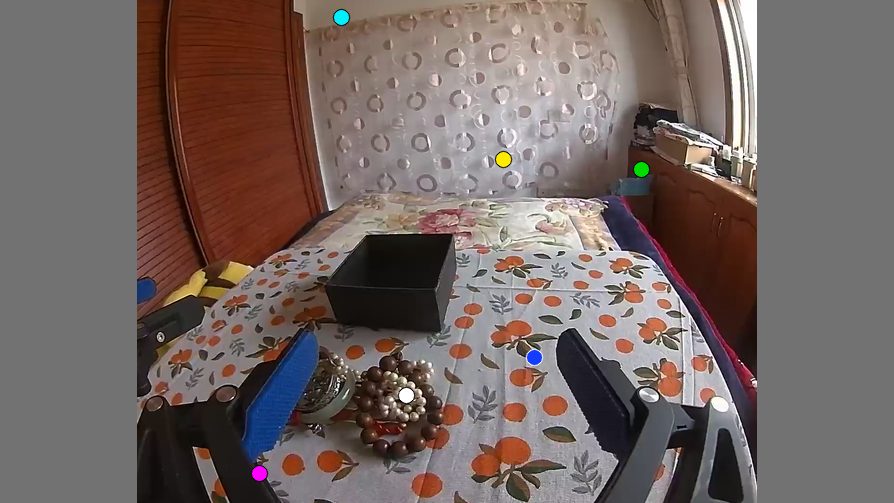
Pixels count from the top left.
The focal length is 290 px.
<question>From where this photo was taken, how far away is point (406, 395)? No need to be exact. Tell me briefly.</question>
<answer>22 cm from the camera.</answer>
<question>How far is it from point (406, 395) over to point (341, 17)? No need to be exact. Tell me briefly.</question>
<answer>About 258 cm.</answer>
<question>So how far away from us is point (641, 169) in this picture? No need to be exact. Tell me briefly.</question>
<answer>It's 169 cm away.</answer>
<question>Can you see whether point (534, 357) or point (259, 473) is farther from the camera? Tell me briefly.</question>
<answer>Point (534, 357) is the farther one.</answer>
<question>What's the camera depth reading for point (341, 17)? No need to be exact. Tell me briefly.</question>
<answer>Roughly 167 cm.</answer>
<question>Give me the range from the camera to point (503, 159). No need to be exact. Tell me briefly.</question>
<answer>I'd estimate 208 cm.</answer>
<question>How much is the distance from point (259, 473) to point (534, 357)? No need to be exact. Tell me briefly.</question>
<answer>About 26 cm, straight-line.</answer>
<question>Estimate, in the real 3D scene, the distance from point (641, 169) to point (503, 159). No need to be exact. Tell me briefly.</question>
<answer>About 104 cm, straight-line.</answer>
